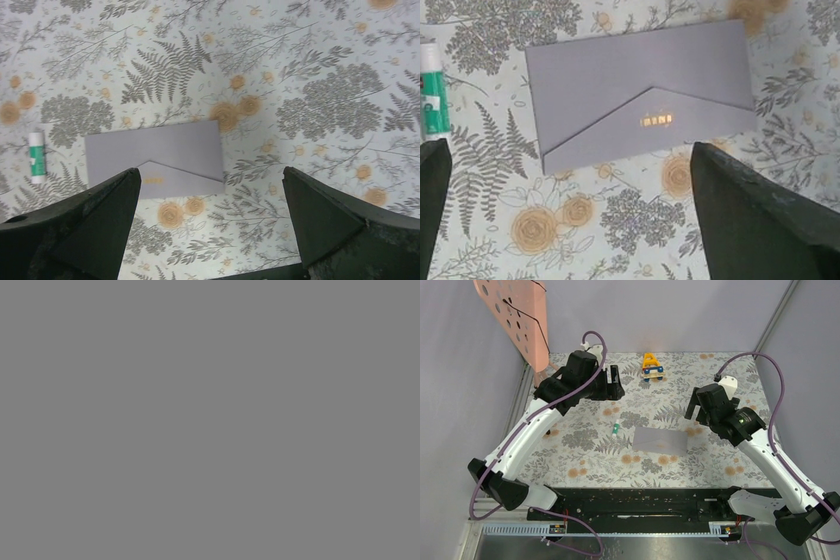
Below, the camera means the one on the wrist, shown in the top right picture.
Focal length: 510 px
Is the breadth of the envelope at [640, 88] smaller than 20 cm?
Yes.
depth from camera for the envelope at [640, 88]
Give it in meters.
Roughly 0.466 m.
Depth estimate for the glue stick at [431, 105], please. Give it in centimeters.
Roughly 39.2 cm.
